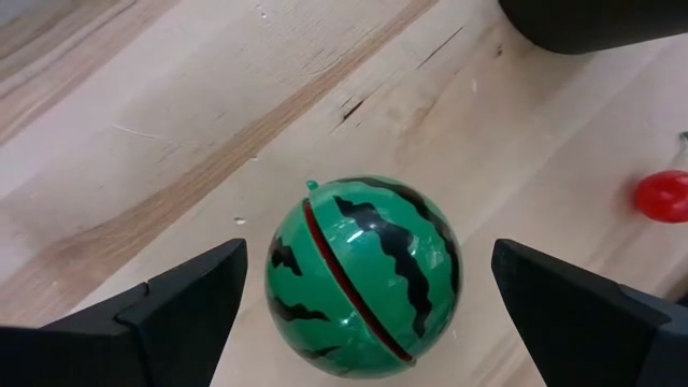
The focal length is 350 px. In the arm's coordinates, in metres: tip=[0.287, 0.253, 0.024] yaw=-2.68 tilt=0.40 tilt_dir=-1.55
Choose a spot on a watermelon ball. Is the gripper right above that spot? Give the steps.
Watermelon ball: at (363, 264)
Where the gripper would land: (378, 257)
Error right in the image ≈ -0.010 m
Error up in the image ≈ 0.003 m
Image right, in the arm's axes = (cos(yaw), sin(yaw)) = (cos(-2.68), sin(-2.68)) = (-0.895, -0.445)
Image up, in the arm's axes = (-sin(yaw), cos(yaw)) = (0.445, -0.895)
Move = error right × image right + error up × image up = -0.010 × (-0.895, -0.445) + 0.003 × (0.445, -0.895) = (0.010, 0.002) m
New position = tip + move = (0.287, 0.253) + (0.010, 0.002) = (0.297, 0.255) m
Length of the move = √(0.010² + 0.002²) = 0.010 m
Lined up (within 0.02 m)? 0.010 < 0.02, so yes
